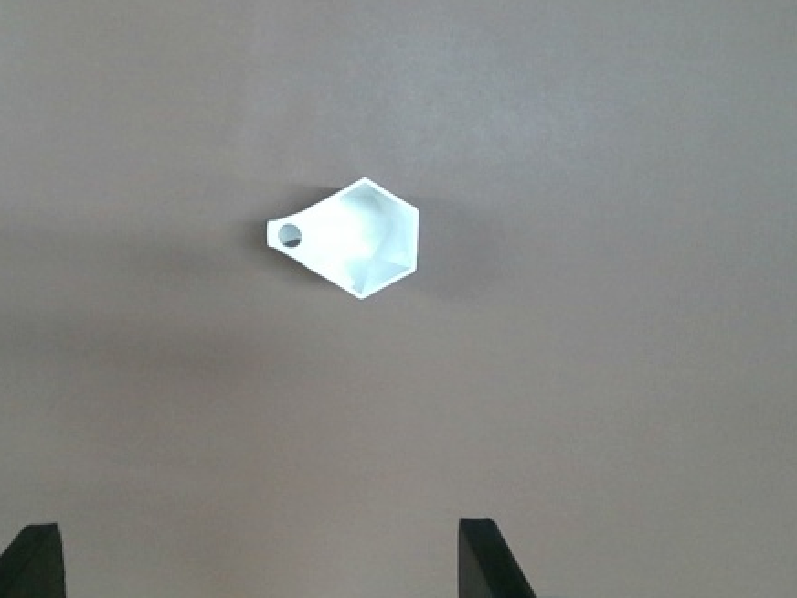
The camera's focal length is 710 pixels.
### Quick one: fingertip distance to the white faceted cup, in inches? Just the number.
17.5

